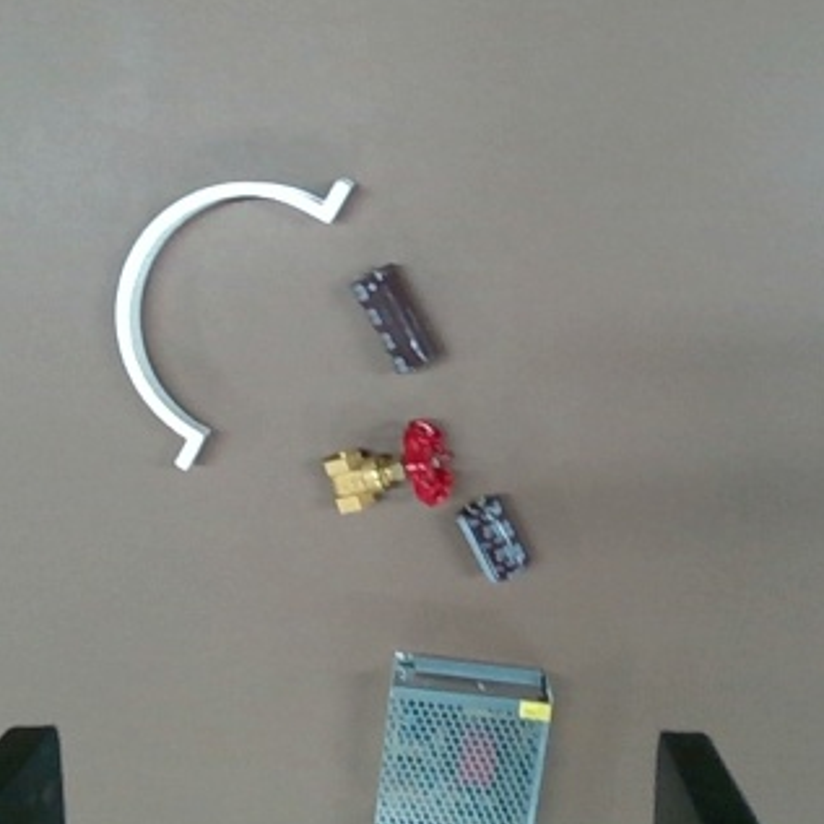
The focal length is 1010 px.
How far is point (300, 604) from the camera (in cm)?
64.8
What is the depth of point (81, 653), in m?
0.656
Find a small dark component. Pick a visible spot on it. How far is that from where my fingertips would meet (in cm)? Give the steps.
Where the fingertips would meet: pixel (358, 786), depth ~ 16.4 cm
Small dark component: pixel (380, 289), depth ~ 59.2 cm
Forward = object depth - fingertip depth = 59.2 - 16.4 = 42.8 cm
Right of the fingertips ~ -1.4 cm
Down from the fingertips ~ -13.0 cm
Distance = sqrt(forward**2 + right**2 + down**2) = sqrt(42.8**2 + (-1.4)**2 + (-13.0)**2) = 44.8 cm
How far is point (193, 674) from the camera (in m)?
0.656
